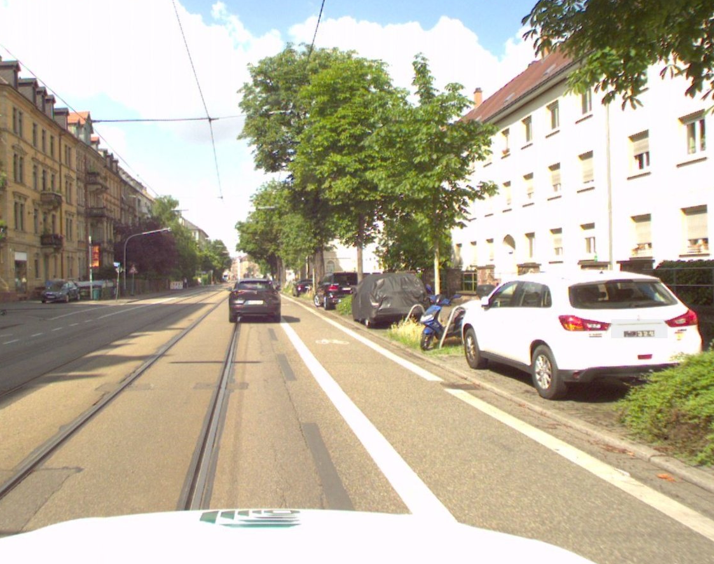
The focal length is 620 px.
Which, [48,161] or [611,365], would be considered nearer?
[611,365]

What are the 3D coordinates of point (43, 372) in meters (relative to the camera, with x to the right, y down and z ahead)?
(-5.31, 1.52, 9.65)

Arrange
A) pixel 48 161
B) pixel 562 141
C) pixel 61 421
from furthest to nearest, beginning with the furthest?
pixel 48 161 > pixel 562 141 > pixel 61 421

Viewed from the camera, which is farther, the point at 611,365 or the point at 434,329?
the point at 434,329

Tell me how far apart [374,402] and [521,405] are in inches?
71.5

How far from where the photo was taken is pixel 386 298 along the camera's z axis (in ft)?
61.8

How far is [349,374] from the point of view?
10.0 metres

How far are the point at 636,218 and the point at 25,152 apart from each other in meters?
40.7

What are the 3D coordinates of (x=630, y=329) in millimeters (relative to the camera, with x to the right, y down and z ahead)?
(3177, 564, 8210)

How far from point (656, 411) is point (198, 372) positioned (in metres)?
6.23

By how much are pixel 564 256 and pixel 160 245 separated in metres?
50.1

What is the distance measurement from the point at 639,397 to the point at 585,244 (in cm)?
2365

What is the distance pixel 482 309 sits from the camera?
10.7 m

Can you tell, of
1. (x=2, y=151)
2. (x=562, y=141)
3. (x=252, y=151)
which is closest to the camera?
(x=562, y=141)

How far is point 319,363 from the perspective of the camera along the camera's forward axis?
11.2 metres

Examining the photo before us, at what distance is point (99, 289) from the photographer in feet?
146

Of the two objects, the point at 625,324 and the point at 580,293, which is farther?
the point at 580,293

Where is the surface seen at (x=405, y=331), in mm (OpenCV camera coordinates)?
(1030, 1172, 15358)

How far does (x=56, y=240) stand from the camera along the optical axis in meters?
49.0

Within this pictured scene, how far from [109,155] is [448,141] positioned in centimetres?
6915

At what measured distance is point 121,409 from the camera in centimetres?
682

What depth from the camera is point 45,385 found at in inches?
331

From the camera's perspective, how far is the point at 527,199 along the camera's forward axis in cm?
3456
